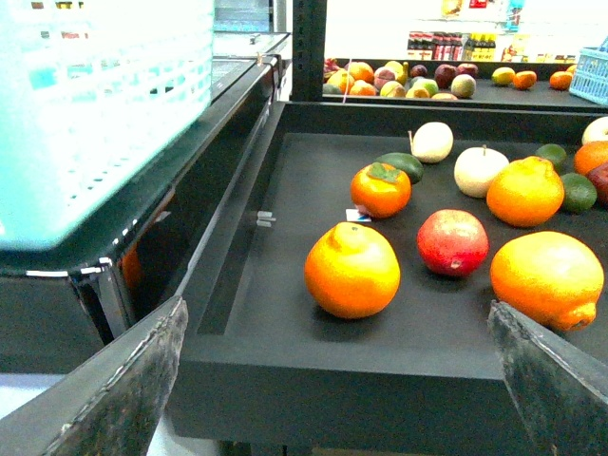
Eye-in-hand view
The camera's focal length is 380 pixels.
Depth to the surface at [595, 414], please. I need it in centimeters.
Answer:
6.9 cm
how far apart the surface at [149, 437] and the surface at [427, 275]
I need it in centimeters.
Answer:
41.7 cm
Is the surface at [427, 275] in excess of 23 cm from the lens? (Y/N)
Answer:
Y
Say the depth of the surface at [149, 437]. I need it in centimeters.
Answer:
8.3 cm
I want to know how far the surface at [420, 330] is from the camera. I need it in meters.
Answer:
0.378 m
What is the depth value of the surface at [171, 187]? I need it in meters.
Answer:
0.263 m
